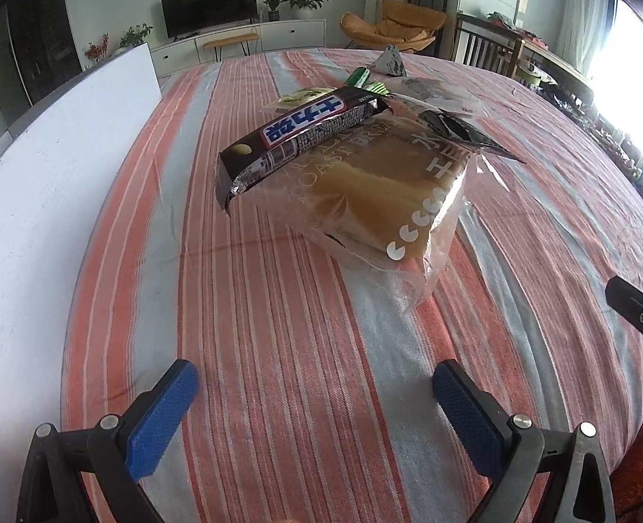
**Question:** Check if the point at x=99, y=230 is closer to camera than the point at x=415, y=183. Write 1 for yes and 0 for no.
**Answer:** 0

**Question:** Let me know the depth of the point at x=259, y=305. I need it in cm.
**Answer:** 12.4 cm

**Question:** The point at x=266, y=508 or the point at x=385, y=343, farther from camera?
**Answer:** The point at x=385, y=343

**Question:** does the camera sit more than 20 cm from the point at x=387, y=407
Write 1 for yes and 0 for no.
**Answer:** 0

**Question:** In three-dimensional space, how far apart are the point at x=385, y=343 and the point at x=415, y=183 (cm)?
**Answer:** 6.8 cm

